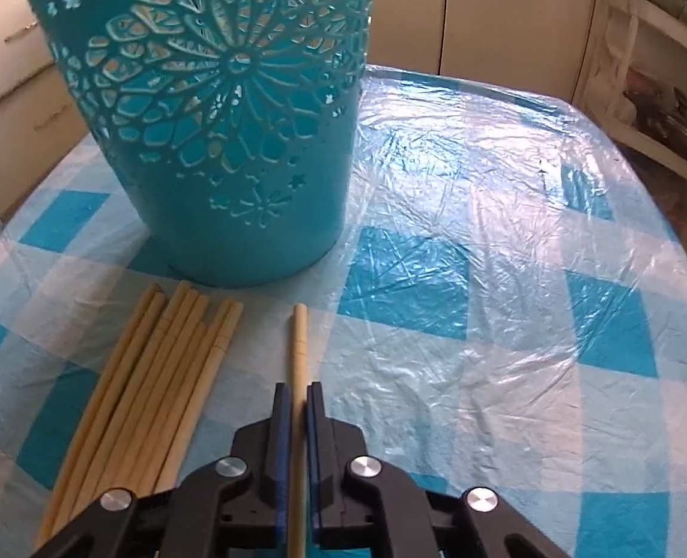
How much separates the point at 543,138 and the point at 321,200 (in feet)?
0.76

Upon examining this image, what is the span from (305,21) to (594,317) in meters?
0.17

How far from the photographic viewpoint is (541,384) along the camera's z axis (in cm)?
13.1

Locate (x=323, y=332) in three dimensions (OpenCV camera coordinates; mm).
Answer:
(-8, 21, 146)

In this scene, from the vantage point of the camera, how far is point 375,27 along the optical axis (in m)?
0.82

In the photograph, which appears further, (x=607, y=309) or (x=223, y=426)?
(x=607, y=309)

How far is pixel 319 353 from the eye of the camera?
140 millimetres

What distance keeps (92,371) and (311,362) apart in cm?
9.7

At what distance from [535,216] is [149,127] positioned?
20.1 cm

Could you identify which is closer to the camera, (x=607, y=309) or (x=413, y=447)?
(x=413, y=447)

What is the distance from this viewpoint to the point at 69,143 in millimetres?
966

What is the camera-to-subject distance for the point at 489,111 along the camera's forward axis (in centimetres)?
28.3

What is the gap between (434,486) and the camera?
107mm

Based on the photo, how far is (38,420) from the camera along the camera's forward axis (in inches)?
4.33

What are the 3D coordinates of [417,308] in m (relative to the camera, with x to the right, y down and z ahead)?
(0.031, 0.012, 0.155)

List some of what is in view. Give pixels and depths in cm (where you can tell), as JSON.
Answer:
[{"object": "blue-checked table", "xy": [511, 336], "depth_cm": 14.6}, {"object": "single chopstick", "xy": [296, 384]}, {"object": "teal cut-out basket", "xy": [217, 101], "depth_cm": 9.0}]

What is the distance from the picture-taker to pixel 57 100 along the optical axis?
32.83 inches

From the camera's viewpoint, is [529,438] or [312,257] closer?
[529,438]
